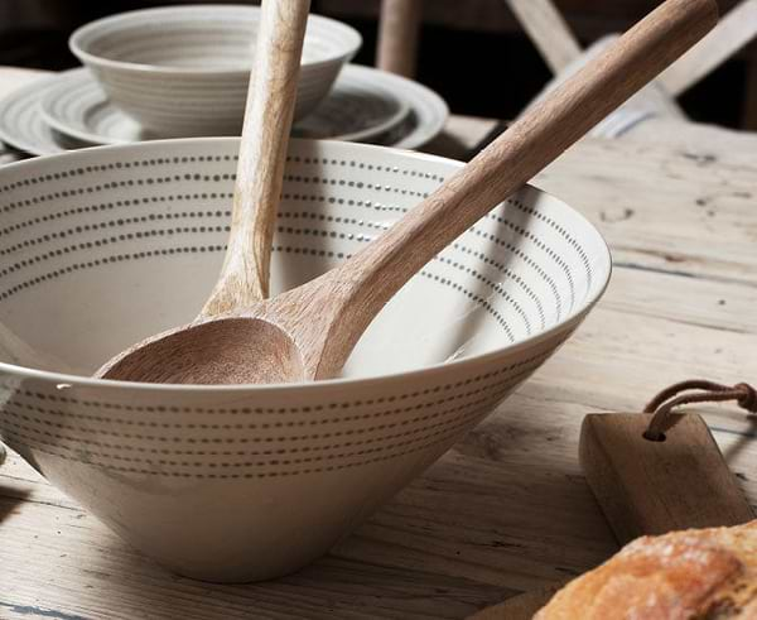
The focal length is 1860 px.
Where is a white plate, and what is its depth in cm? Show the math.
Position in the image: (326, 121)
Endpoints: (41, 109), (409, 111)
Size in pixels = √((409 - 41)² + (111 - 109)²) = 368 px
Real size ≈ 20.4 cm
Distance = focal length × real size / size in pixels = 1860 × 20.4 / 368 = 103.1 cm
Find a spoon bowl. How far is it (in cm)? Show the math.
Position in the image: (212, 356)
Endpoints: (99, 371), (298, 349)
Size in pixels = √((298 - 99)² + (371 - 349)²) = 200 px
Real size ≈ 7.6 cm
Distance = focal length × real size / size in pixels = 1860 × 7.6 / 200 = 70.7 cm
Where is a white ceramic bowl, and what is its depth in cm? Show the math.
Position in the image: (198, 63)
Endpoints: (85, 63), (355, 53)
Size in pixels = √((355 - 85)² + (63 - 53)²) = 270 px
Real size ≈ 14.9 cm
Distance = focal length × real size / size in pixels = 1860 × 14.9 / 270 = 102.6 cm
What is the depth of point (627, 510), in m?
0.692
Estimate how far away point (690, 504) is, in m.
0.692
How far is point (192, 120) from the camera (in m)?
0.961
